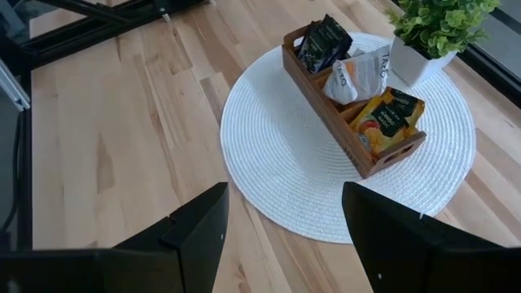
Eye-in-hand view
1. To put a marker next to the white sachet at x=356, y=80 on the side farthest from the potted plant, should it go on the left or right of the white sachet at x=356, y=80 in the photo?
left
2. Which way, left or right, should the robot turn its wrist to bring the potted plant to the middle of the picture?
right
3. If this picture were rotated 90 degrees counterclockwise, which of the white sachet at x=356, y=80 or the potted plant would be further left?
the potted plant
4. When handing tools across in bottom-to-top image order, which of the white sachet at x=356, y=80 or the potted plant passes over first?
the white sachet
